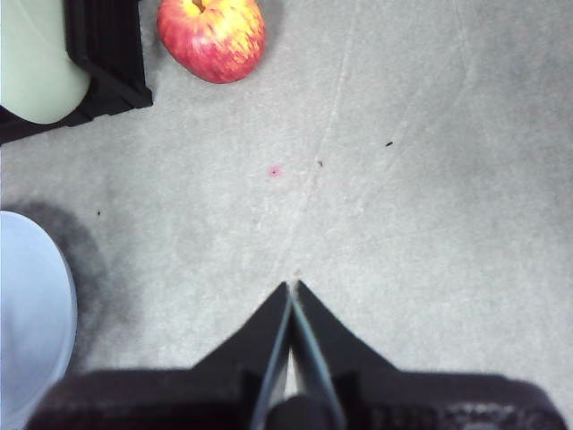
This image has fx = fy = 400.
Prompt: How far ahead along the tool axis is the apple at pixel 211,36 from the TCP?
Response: About 18.6 cm.

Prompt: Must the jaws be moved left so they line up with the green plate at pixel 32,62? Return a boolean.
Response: True

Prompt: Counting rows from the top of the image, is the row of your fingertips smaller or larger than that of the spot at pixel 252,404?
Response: The row number is smaller for the fingertips.

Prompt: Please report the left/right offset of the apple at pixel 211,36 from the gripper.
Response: About 5.5 cm left.

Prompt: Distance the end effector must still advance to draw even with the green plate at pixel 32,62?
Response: The green plate at pixel 32,62: 14.9 cm.

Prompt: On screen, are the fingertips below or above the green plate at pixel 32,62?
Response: The fingertips appear below the green plate at pixel 32,62 in the shot.

